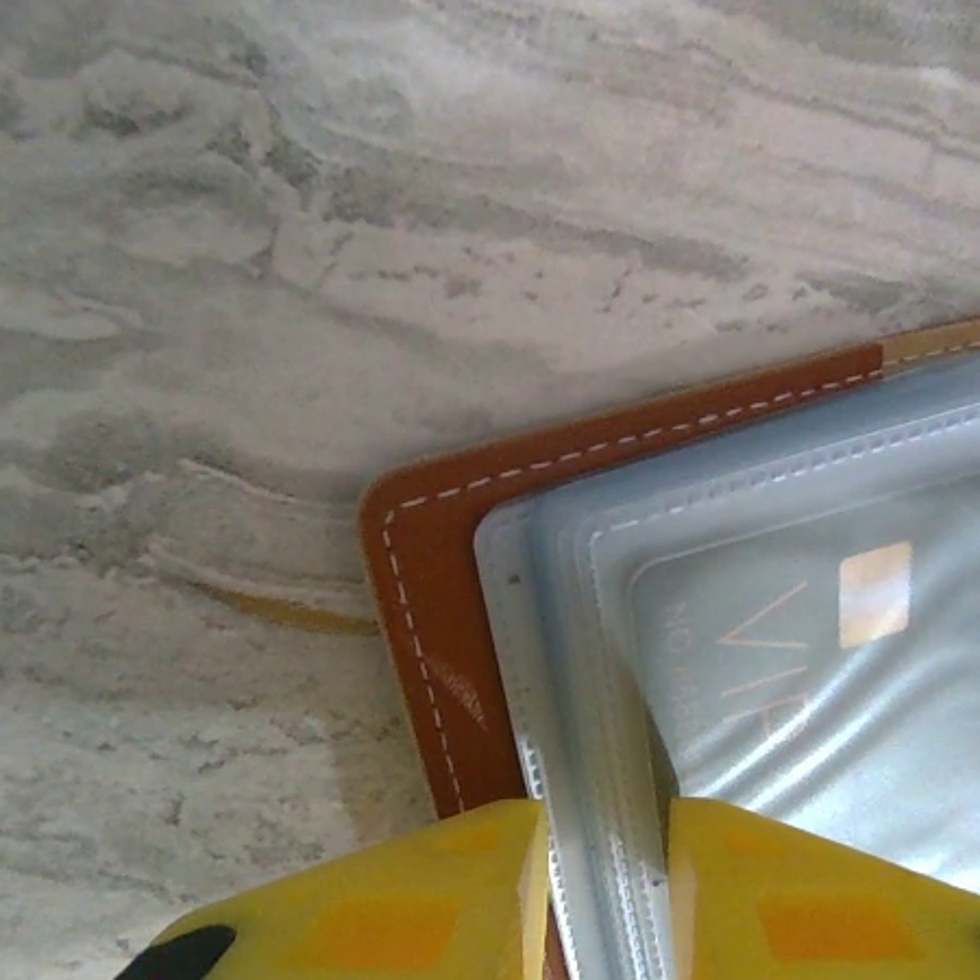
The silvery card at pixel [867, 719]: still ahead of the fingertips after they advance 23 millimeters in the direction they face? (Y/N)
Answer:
N
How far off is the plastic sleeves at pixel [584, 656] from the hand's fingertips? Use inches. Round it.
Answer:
approx. 1 inch
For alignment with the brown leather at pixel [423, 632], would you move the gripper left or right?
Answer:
left
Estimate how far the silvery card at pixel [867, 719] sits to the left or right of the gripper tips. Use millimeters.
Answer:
right: 30 millimeters
